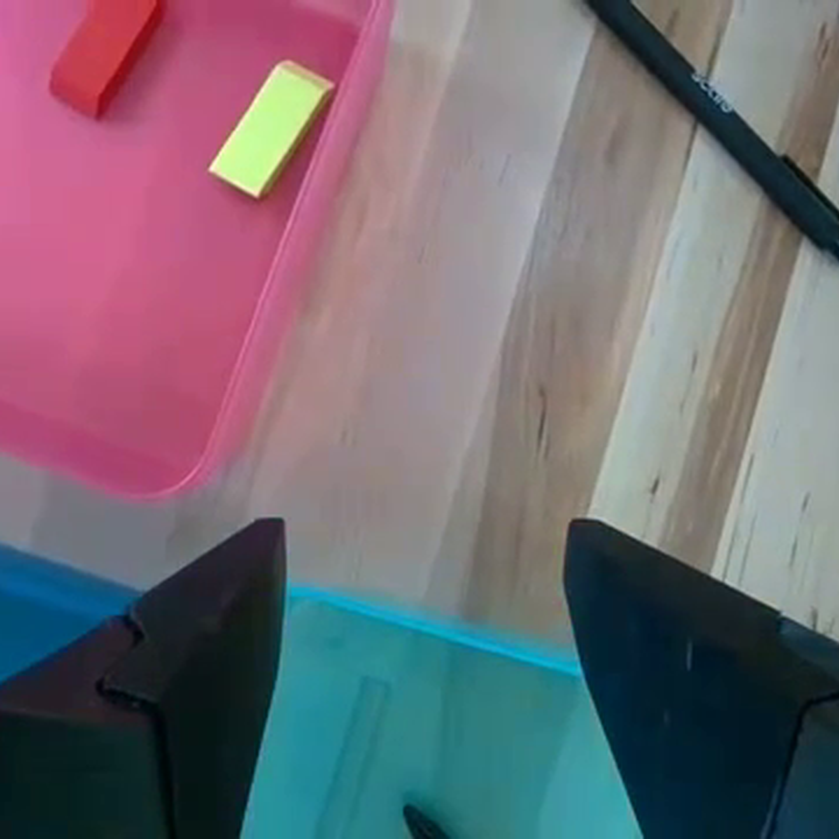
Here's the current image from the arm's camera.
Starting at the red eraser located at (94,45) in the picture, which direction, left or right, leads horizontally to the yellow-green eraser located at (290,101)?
right
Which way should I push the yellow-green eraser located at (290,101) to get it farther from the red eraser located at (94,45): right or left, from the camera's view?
right
